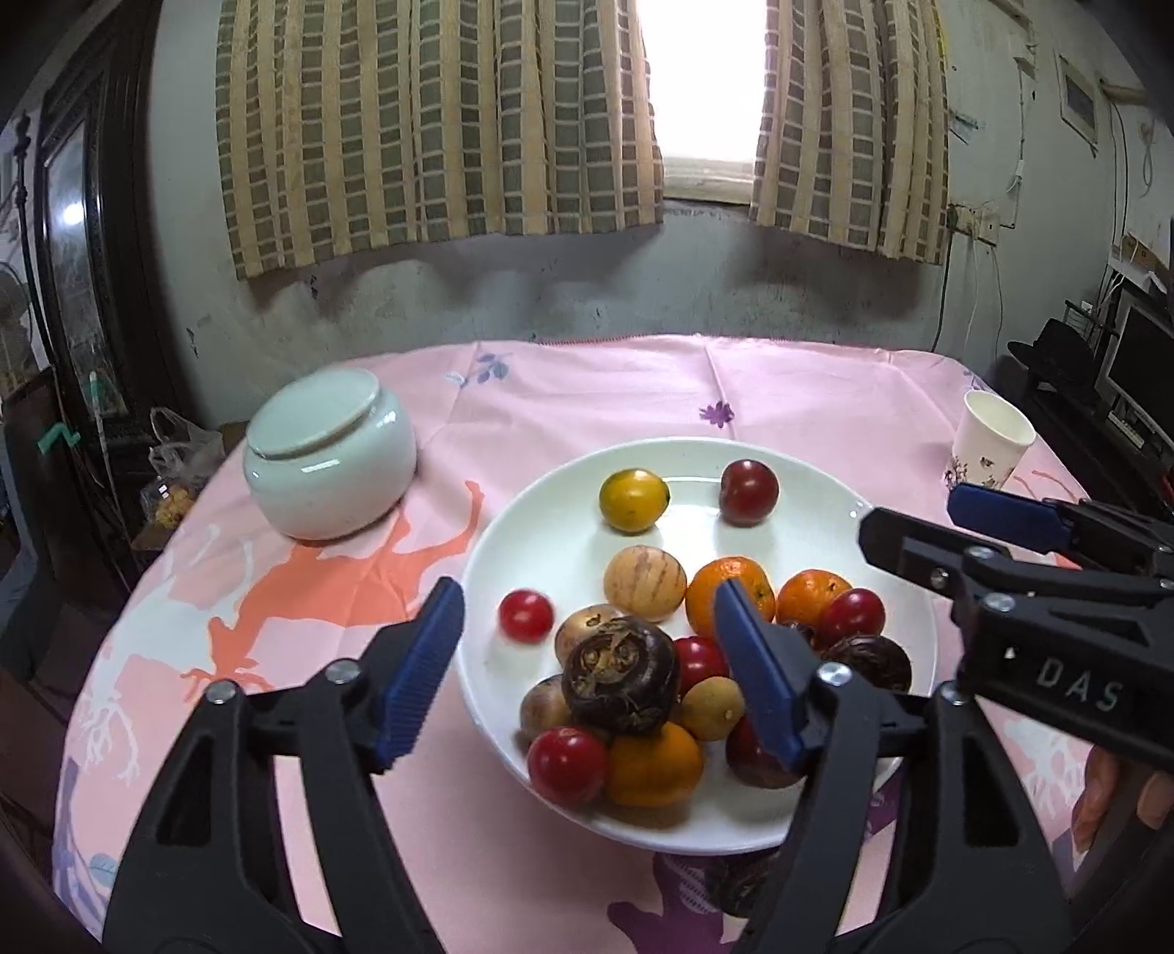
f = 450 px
Operator: If the aim is to nudge the pale green lidded jar so it ends up further from the small red tomato seen at <525, 615>, should the gripper contact the pale green lidded jar on its right or left side from the camera's perspective?
Robot: right
Operator: Would a gripper starting at the left edge of the image have less or more risk of hitting the pale green lidded jar than one at the right edge?
Robot: more
Operator: After a 90-degree clockwise rotation of the image, is the small red tomato seen at <525, 615> positioned below or above the dark red plum?
Robot: above
Operator: Set down on a tray, which would leave less free space on it, the dark red plum or the pale green lidded jar?
Robot: the pale green lidded jar
Operator: Claim one: the pale green lidded jar is bigger than the small red tomato seen at <525, 615>. Claim two: the small red tomato seen at <525, 615> is bigger than the pale green lidded jar. Which claim is true, claim one or claim two?
Robot: claim one
